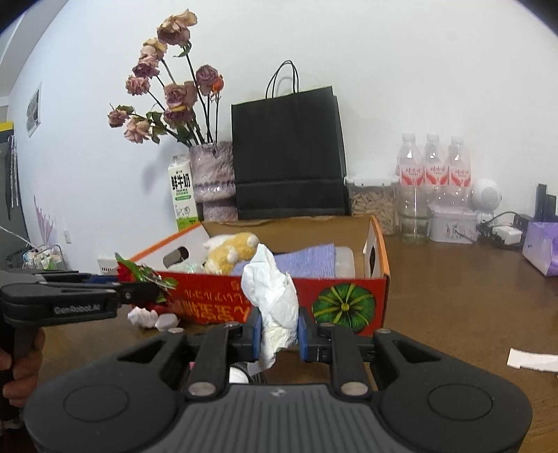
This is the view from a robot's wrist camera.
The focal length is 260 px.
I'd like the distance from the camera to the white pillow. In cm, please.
Not in view.
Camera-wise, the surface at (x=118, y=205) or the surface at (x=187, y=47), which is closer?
surface at (x=187, y=47)
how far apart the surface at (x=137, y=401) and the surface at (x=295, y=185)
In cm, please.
55.0
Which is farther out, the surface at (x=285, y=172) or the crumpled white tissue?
surface at (x=285, y=172)
